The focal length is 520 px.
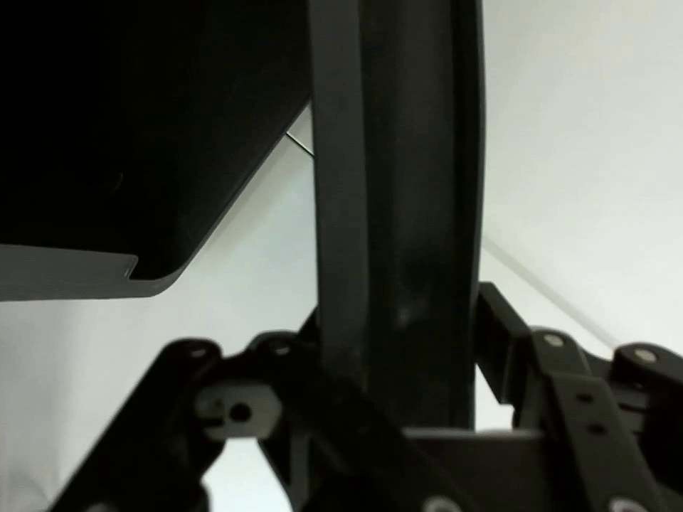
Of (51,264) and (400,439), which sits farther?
(51,264)

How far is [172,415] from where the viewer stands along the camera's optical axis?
0.095 m

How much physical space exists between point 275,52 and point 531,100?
33.1cm

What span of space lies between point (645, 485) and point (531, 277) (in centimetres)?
65.2

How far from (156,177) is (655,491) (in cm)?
75.8

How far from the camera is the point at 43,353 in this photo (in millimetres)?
892

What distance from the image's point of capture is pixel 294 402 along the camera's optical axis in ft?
0.349

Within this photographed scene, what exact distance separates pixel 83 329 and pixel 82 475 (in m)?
0.888

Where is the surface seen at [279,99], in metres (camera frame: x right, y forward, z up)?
(-0.082, 0.677, 0.204)

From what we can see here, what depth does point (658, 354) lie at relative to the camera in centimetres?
12.2

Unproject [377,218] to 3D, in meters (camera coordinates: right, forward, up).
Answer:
(0.011, 0.164, 0.012)

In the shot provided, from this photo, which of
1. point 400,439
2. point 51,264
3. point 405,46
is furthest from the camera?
point 51,264

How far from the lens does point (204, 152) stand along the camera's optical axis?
72.2cm

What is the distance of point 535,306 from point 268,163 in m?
0.419

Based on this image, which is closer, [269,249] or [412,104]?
[412,104]

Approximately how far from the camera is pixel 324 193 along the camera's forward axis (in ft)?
0.415

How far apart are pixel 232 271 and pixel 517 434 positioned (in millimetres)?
722

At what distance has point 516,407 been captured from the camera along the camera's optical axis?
0.135 metres

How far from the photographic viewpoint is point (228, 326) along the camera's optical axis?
801 mm

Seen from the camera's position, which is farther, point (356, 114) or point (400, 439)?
point (356, 114)

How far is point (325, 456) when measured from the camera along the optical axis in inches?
3.97

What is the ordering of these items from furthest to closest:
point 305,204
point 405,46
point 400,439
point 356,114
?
point 305,204 > point 405,46 > point 356,114 > point 400,439

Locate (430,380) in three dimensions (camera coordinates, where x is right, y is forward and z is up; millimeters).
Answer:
(28, 171, -40)
